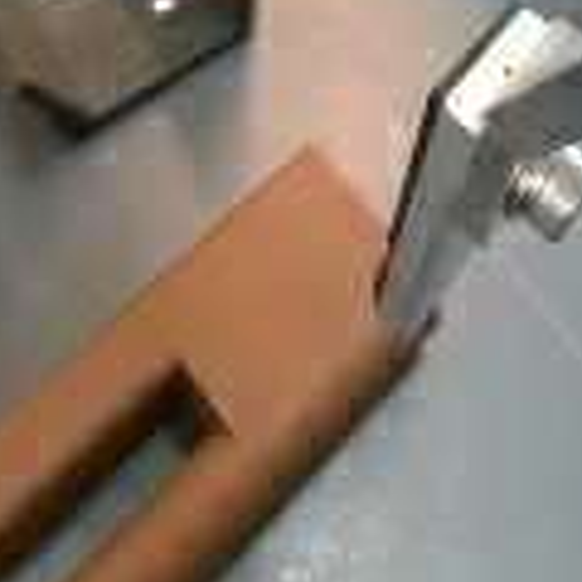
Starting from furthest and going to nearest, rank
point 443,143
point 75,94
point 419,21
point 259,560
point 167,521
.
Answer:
point 419,21, point 75,94, point 259,560, point 167,521, point 443,143

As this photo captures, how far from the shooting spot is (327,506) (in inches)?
9.32

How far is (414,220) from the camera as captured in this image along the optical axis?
0.411 feet

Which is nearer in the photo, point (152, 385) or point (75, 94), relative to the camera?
point (152, 385)

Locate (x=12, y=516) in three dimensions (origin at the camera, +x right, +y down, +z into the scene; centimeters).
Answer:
(-7.6, 4.6, 20.0)

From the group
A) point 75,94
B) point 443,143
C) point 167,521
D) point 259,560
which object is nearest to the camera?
point 443,143

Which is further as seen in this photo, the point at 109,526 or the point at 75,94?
the point at 75,94

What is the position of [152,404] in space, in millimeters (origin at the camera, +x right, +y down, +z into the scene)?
(-41, 25, 225)

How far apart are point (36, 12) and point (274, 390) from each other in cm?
16.4

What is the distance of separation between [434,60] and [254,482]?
0.170 m

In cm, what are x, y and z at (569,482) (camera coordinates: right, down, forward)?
(8.5, 4.4, 25.2)

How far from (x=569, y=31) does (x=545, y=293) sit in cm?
18.6

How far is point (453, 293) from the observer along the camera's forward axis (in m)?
0.275

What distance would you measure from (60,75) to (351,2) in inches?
5.10

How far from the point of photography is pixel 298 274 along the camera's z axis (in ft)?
0.792

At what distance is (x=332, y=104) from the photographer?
1.004 feet

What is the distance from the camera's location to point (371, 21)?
1.078ft

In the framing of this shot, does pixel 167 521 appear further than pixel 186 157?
No

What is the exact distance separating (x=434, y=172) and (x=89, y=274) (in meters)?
0.169

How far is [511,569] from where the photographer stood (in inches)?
9.34

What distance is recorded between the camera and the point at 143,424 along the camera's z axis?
8.88 inches

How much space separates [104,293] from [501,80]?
0.175 meters

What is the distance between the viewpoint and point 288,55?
1.032 ft
